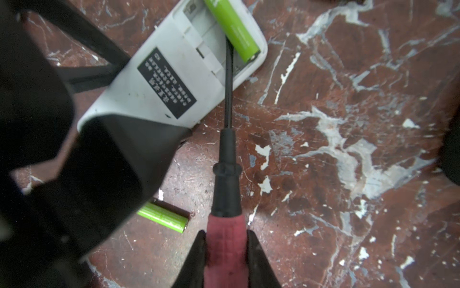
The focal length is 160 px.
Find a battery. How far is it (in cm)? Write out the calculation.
Location: (241, 36)
Endpoints: (224, 32), (241, 21)
Apparent size = sqrt((241 - 224)**2 + (32 - 21)**2) = 20 px
True size ~ 1.1 cm
Distance = focal length * true size / apparent size = 160 * 1.1 / 20 = 8.8 cm
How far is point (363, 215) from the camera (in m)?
0.112
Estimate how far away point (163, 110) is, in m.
0.101
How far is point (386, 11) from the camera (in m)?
0.093
